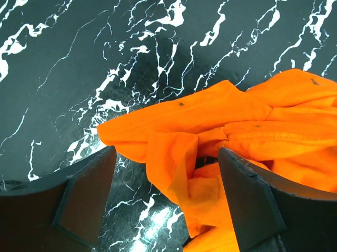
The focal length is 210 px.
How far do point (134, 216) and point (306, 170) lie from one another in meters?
0.185

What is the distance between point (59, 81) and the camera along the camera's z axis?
0.802 ft

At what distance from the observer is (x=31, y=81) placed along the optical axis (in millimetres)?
243

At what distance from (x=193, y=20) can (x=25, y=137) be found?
250 mm

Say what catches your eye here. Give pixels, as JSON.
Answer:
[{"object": "orange t-shirt", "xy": [211, 142]}]

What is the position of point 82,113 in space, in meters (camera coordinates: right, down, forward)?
(-0.104, -0.017, 0.244)

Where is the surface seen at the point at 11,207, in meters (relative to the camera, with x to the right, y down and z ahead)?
(-0.041, 0.021, 0.052)

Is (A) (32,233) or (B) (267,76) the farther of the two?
(B) (267,76)

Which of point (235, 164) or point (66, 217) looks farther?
point (235, 164)

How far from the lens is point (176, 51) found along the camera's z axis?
0.838 ft

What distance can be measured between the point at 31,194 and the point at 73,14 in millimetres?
260

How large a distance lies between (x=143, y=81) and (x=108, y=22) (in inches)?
3.38

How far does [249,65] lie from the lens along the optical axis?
260 millimetres

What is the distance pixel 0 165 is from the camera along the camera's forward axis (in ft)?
0.769

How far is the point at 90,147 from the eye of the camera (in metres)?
0.242

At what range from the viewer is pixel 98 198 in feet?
0.379

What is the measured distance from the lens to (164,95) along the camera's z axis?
0.251 metres

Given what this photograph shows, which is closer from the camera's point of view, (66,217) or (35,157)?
(66,217)
